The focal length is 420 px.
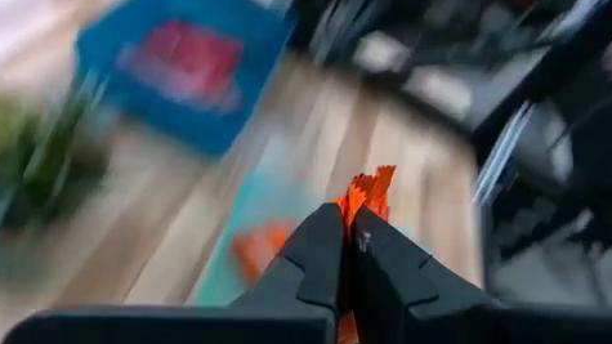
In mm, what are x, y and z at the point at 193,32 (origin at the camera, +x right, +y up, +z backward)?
(-154, 191, -565)

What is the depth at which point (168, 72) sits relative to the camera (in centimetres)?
49.2

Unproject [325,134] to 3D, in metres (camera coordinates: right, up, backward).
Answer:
(0.026, 0.052, -0.571)

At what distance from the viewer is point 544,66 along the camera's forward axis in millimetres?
588

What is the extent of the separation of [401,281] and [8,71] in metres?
0.483

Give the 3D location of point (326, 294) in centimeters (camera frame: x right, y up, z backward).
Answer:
(0.3, -1.8, -6.3)

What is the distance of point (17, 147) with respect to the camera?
28.4 centimetres

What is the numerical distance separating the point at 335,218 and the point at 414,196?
0.501m

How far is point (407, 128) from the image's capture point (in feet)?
2.204

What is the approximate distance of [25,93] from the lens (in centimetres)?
40.7

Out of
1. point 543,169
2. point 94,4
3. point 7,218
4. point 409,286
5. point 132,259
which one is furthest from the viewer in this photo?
point 543,169

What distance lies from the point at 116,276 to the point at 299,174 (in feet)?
0.761

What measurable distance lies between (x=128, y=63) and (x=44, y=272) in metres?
0.248

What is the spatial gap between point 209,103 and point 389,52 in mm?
414

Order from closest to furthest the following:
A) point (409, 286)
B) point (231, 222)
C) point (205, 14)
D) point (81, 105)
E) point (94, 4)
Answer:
1. point (409, 286)
2. point (81, 105)
3. point (231, 222)
4. point (94, 4)
5. point (205, 14)

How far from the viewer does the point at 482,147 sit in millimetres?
701

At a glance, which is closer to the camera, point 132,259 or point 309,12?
point 132,259

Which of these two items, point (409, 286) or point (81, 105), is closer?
point (409, 286)

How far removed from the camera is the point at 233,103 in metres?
0.515

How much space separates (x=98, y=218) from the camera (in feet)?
1.202

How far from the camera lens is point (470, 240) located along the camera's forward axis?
57.0 centimetres

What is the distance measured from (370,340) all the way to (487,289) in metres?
0.507

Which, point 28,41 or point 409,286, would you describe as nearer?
point 409,286
